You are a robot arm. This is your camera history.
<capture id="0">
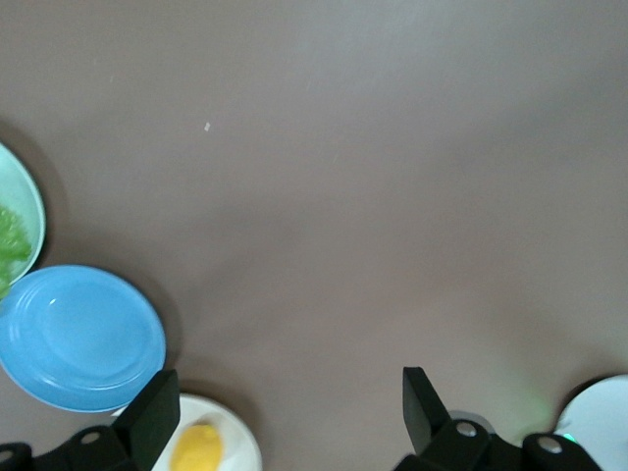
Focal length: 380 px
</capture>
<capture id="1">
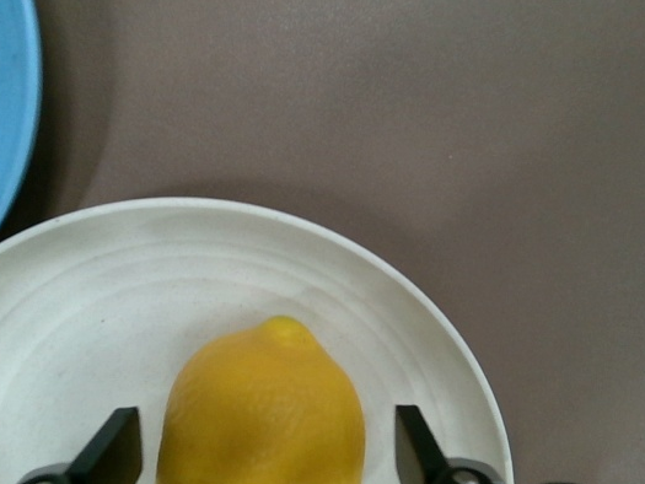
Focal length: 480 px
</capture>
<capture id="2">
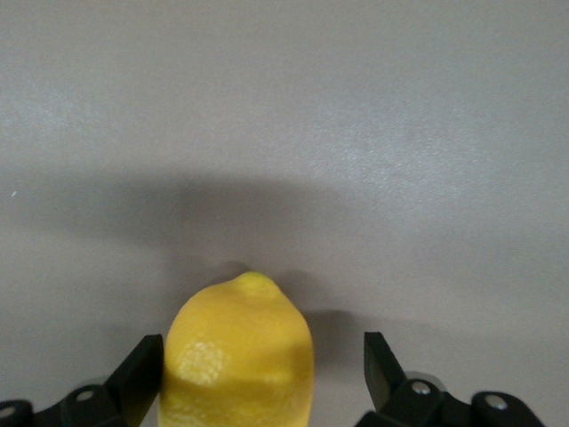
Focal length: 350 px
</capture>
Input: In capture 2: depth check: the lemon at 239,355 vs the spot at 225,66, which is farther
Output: The spot at 225,66.
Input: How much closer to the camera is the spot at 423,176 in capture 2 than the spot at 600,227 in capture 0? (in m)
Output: 0.303 meters.
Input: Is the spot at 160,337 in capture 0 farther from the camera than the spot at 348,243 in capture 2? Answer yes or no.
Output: Yes.
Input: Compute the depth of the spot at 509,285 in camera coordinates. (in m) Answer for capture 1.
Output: 0.186 meters.
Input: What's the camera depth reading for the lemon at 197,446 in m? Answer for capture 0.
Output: 0.483 meters.
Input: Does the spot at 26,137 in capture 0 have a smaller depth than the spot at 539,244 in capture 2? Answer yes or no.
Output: No.
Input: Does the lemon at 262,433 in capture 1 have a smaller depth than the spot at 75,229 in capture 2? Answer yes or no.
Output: Yes.
